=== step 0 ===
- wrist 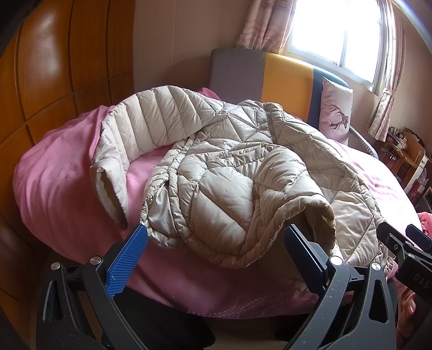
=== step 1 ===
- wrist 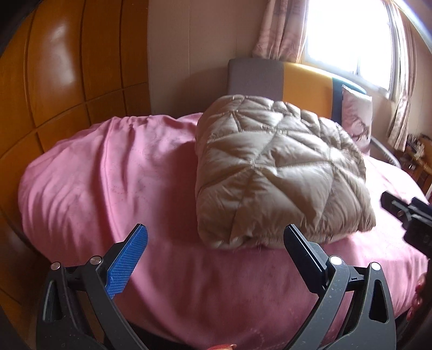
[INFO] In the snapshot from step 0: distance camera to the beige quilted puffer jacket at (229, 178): 265 millimeters.
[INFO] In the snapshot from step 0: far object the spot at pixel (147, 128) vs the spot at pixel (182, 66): The spot at pixel (182, 66).
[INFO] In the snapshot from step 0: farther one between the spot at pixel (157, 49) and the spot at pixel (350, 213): The spot at pixel (157, 49).
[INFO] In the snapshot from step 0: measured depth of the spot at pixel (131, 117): 303 millimeters.
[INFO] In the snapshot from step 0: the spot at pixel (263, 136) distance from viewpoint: 365 millimeters.
